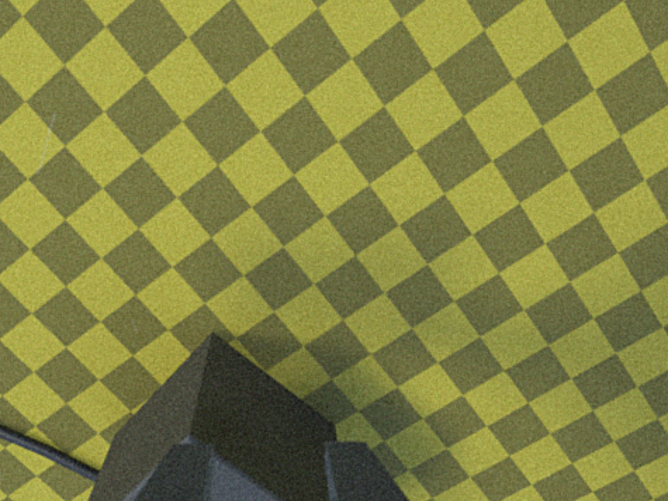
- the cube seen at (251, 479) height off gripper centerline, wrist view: down by 2 centimetres
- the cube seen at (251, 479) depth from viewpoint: 13 centimetres
